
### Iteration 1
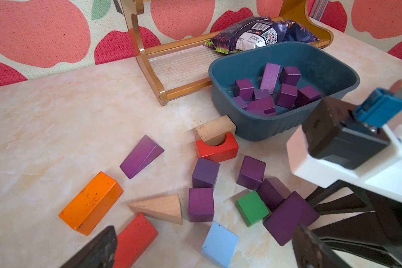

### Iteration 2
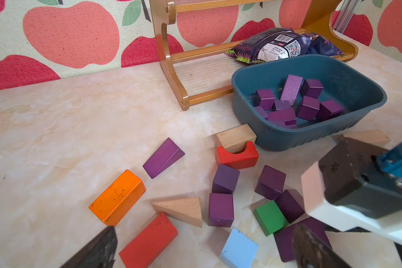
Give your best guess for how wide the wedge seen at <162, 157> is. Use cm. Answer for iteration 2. 3.1 centimetres.
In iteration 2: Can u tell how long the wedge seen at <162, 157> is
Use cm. 5.9 centimetres.
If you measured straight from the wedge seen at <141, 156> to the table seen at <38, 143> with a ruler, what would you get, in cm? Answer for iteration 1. 18.1 centimetres.
